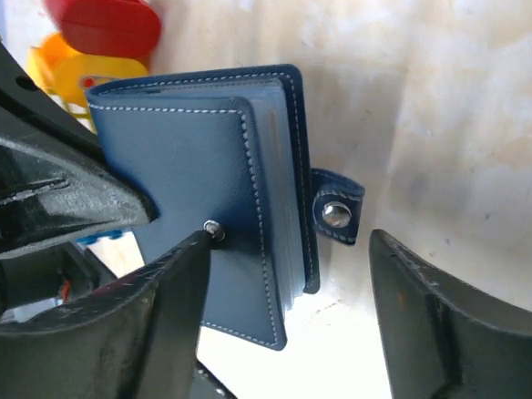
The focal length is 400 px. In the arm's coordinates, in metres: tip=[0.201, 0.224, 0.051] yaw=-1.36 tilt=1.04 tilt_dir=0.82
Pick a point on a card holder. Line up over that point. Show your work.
Card holder: at (203, 130)
Spot straight below the gripper: (291, 237)
Error right in the image ~ -0.005 m
Error up in the image ~ 0.039 m
Image right, in the arm's axes = (cos(yaw), sin(yaw)) = (cos(-1.36), sin(-1.36)) = (0.209, -0.978)
Image up, in the arm's axes = (-sin(yaw), cos(yaw)) = (0.978, 0.209)
Move = error right * image right + error up * image up = -0.005 * (0.209, -0.978) + 0.039 * (0.978, 0.209) = (0.037, 0.013) m
New position = tip + move = (0.201, 0.224) + (0.037, 0.013) = (0.238, 0.237) m
Distance to move = sqrt(0.037**2 + 0.013**2) = 0.039 m
Lined up before the move (within 0.02 m)? 0.039 >= 0.02, so no
